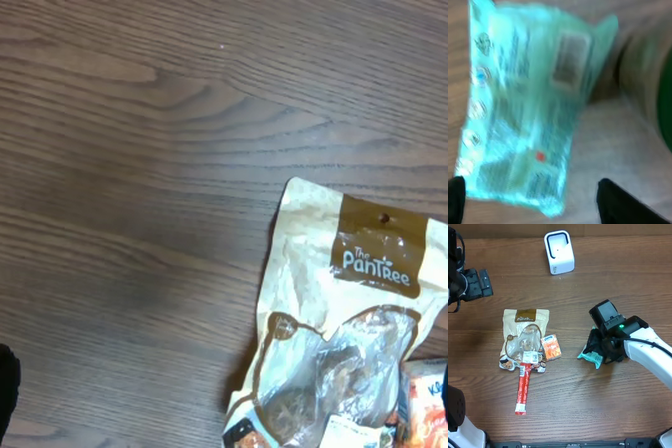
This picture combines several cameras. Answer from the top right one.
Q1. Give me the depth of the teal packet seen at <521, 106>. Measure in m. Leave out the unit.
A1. 0.129

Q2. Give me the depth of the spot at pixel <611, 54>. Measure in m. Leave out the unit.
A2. 0.129

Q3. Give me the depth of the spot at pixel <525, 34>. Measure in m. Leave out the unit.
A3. 0.116

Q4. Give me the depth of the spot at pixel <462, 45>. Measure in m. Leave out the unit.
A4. 0.129

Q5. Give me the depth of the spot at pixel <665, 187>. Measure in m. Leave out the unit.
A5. 0.153

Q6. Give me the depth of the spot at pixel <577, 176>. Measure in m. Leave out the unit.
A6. 0.154

